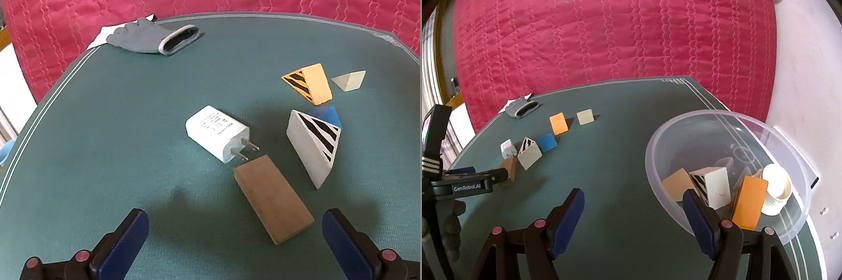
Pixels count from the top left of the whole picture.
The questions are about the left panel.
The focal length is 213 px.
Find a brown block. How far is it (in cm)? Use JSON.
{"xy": [274, 199], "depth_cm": 13.1}
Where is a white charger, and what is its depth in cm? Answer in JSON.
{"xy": [216, 134], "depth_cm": 15.4}
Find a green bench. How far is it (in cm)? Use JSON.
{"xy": [98, 147], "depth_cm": 17.5}
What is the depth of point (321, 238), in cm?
12.5
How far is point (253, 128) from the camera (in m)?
0.19
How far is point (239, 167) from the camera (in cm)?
14.7
